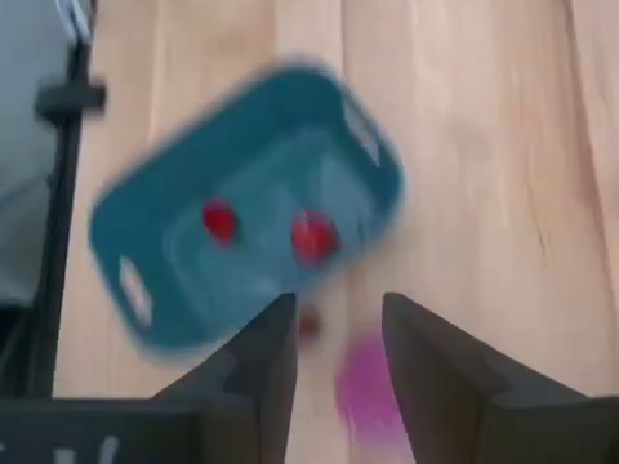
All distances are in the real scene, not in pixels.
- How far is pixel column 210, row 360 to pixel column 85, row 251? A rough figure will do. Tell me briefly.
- Best guess: 260 mm.
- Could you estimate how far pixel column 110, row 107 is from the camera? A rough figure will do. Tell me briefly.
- Around 309 mm.
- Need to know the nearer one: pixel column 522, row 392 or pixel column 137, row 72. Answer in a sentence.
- Pixel column 522, row 392 is nearer.
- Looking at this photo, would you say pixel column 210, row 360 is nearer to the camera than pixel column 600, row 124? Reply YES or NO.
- YES
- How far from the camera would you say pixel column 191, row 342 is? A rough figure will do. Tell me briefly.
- 219 mm, roughly.
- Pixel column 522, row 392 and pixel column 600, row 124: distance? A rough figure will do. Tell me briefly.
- Approximately 235 mm.
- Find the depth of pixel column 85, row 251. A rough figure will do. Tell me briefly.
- About 288 mm.
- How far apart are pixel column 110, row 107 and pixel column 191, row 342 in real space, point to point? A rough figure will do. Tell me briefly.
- Estimated: 195 mm.
